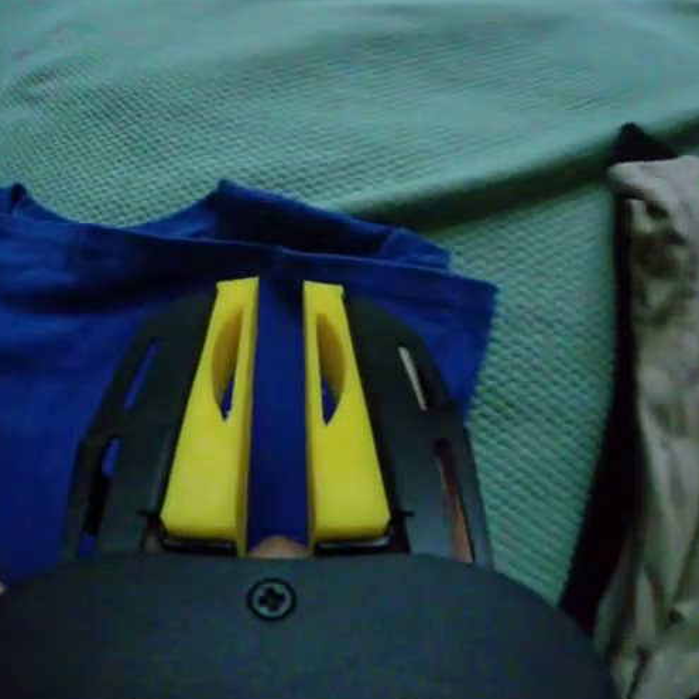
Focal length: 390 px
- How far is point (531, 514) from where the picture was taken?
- Estimated at 0.208m.
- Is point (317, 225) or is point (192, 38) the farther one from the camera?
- Farther: point (192, 38)
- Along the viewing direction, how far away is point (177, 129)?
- That's 0.244m.
